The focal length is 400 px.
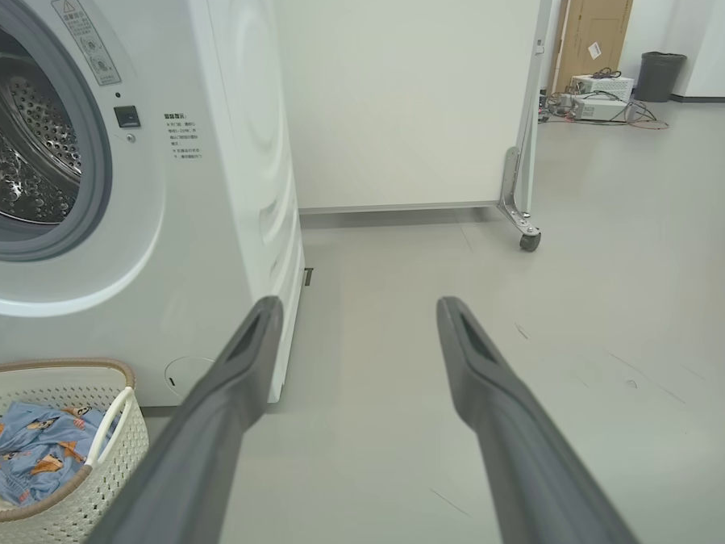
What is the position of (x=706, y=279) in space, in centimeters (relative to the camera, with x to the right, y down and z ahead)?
(80.0, 1.8, 93.5)

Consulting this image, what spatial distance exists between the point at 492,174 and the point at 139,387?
992mm

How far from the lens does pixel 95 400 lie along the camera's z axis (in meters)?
0.56

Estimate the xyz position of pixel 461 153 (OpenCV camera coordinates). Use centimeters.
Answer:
(26.1, -31.4, 109.1)

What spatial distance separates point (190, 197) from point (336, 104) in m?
0.68

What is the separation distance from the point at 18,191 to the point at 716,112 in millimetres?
3295

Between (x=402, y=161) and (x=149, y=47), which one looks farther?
(x=402, y=161)

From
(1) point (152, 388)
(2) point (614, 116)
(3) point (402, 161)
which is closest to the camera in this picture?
(1) point (152, 388)

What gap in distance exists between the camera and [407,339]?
786 mm

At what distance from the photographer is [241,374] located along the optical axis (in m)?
0.08

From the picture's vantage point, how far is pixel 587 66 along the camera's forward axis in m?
2.74

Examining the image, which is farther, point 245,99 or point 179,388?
point 179,388

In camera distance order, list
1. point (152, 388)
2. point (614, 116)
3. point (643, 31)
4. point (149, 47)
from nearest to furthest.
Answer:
point (149, 47) → point (152, 388) → point (614, 116) → point (643, 31)

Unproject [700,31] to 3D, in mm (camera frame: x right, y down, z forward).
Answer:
(1943, -1384, 2360)

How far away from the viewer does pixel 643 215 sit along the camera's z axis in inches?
48.58

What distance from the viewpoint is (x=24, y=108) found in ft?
2.27

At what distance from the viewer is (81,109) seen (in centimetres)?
40.0

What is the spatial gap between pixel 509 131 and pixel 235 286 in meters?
0.87

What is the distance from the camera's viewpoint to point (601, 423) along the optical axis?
608 millimetres

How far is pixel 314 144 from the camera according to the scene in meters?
1.06

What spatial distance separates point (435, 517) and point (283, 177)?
0.62m

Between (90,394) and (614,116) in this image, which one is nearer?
(90,394)

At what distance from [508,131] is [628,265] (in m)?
0.45
